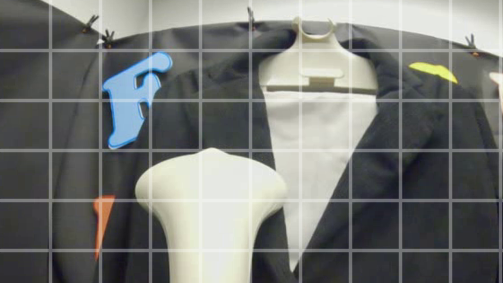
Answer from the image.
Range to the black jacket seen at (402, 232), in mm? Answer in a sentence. The scene depth at the black jacket seen at (402, 232) is 178 mm.
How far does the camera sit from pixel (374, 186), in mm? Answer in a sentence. In camera coordinates, pixel (374, 186) has a depth of 189 mm.
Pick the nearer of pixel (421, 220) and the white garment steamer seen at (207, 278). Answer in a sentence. Between pixel (421, 220) and the white garment steamer seen at (207, 278), the lens is nearest to the white garment steamer seen at (207, 278).
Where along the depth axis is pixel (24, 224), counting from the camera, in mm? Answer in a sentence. The range from the camera to pixel (24, 224) is 491 mm.
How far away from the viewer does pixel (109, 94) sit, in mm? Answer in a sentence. By my estimate, pixel (109, 94) is 850 mm from the camera.
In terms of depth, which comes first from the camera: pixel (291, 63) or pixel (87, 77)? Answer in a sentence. Between pixel (291, 63) and pixel (87, 77), the one closer to the camera is pixel (291, 63).
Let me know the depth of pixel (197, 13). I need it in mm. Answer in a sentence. Pixel (197, 13) sits 1540 mm from the camera.
